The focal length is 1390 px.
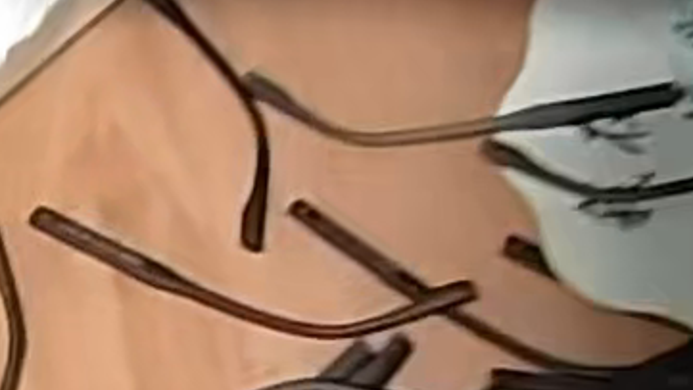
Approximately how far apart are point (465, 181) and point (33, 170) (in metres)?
0.132

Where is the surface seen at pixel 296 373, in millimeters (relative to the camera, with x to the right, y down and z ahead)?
(-14, 50, 386)

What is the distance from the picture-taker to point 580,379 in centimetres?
37.5

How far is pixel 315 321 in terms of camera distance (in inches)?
15.40

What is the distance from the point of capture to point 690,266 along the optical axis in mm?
381

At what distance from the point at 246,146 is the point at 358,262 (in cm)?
5.2

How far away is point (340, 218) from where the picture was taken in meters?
0.405

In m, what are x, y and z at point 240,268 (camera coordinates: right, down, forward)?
(-0.030, 0.021, 0.401)

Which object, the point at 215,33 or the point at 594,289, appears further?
the point at 215,33

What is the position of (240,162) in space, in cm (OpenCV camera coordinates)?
(-3.2, -1.0, 41.7)

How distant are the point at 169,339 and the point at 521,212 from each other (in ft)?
0.352

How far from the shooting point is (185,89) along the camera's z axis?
16.95 inches

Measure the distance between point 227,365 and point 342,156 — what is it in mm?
72

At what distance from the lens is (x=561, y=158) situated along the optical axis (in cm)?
40.6

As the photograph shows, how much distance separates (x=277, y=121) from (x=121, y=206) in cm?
5.3

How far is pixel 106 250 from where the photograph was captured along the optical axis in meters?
0.404

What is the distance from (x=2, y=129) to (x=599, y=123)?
0.602 feet

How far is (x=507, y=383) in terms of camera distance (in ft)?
1.245

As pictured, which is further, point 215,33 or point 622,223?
point 215,33

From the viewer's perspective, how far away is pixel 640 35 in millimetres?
423
